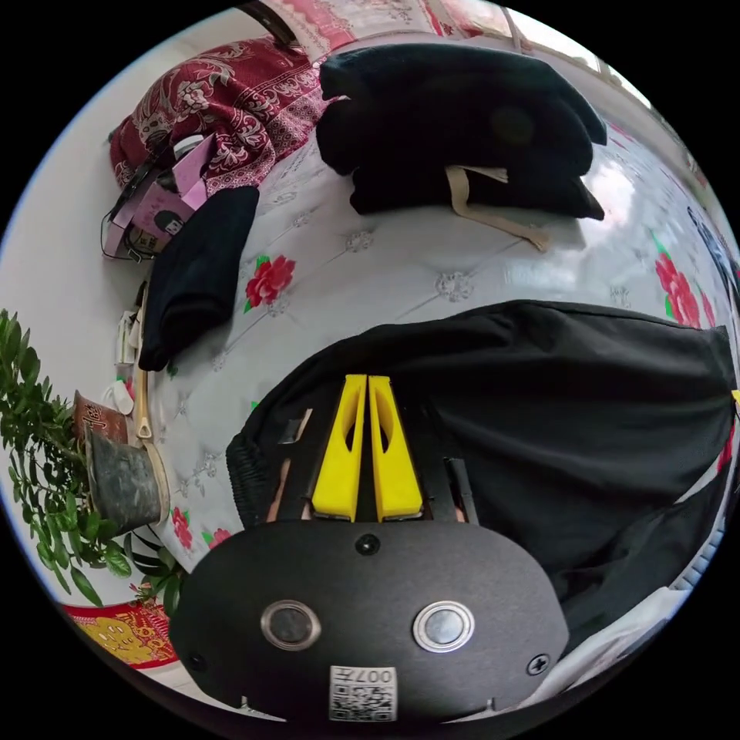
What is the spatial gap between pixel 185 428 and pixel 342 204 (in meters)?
0.394

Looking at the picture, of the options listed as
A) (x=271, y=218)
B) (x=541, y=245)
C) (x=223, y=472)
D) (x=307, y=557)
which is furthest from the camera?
(x=271, y=218)

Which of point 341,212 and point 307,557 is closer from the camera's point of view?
point 307,557

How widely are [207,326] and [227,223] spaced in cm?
15.6

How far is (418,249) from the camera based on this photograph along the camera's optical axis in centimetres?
19.0

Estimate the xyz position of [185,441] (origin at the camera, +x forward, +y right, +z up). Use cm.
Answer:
(24.7, -28.5, -9.9)

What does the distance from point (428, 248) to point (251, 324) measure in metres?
0.216

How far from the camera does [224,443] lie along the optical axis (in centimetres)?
21.8

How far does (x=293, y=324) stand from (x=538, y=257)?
10.17 inches

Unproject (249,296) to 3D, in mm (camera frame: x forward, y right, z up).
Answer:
(247, -162, 105)

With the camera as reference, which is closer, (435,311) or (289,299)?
(435,311)

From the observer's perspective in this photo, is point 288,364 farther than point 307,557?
Yes

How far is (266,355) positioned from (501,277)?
0.805 ft

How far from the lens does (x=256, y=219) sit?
11.48 inches

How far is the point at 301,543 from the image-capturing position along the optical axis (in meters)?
0.045

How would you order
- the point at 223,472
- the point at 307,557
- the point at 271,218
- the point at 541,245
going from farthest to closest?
the point at 271,218 → the point at 223,472 → the point at 541,245 → the point at 307,557

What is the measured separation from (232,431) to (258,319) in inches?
5.31

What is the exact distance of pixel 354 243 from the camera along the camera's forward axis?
0.700 ft

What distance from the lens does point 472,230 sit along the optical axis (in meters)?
0.177

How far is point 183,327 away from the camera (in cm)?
21.2

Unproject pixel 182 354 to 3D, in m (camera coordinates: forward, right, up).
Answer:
(0.282, -0.323, 0.038)

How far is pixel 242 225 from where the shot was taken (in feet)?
0.815

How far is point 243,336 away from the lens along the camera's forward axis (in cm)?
23.5
